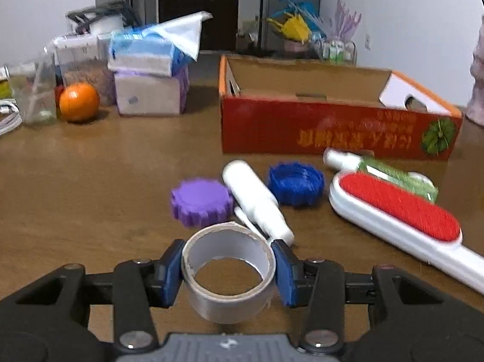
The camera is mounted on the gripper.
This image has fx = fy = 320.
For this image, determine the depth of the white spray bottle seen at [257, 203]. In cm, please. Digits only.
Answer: 25.5
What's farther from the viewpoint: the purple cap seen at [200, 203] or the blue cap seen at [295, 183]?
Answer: blue cap
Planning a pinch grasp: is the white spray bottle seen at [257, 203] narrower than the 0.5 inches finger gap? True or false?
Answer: False
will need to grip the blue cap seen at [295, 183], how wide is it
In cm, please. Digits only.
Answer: 5.4
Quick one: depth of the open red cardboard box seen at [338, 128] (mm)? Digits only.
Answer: 353
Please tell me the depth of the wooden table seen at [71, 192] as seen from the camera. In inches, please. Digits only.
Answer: 11.7
